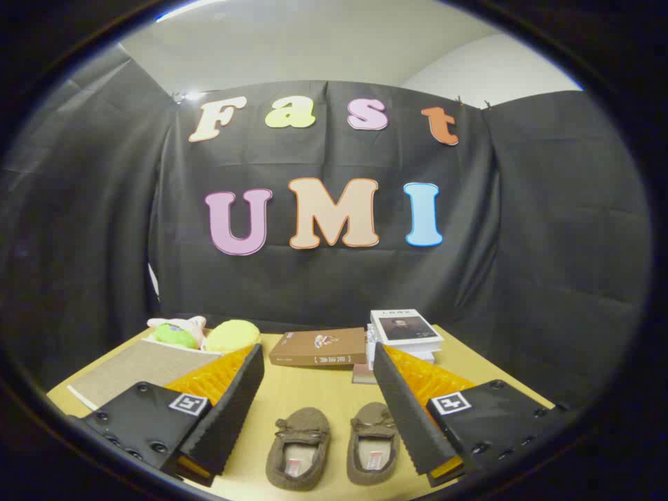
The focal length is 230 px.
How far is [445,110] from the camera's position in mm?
926

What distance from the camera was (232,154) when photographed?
2.982 ft

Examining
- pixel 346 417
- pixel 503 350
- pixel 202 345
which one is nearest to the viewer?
pixel 346 417

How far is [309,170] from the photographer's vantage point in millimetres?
929

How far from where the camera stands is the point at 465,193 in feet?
3.093

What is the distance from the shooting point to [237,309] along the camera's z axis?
0.945 metres

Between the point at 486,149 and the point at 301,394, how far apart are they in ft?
4.708

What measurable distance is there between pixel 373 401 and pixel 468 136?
1.379 m

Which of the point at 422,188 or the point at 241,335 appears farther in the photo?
the point at 422,188

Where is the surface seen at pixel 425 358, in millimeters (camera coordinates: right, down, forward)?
(233, 305, 479)

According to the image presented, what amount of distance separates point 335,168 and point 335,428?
1.014m

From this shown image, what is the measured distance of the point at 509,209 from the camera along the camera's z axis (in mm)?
898

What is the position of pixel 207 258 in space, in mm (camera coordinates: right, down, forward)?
(-571, 37, 922)

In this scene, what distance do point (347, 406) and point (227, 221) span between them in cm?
91.0

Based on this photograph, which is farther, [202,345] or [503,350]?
[503,350]

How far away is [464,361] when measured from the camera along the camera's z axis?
534 millimetres

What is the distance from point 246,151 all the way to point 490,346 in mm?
1674

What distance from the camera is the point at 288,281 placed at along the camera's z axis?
95.5 cm

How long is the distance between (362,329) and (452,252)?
59.5 centimetres

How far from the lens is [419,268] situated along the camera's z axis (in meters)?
0.965

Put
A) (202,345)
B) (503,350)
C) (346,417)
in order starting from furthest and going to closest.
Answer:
(503,350), (202,345), (346,417)

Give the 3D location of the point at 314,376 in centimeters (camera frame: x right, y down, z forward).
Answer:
(-5.0, 37.8, 51.0)

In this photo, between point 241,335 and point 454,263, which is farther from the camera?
point 454,263
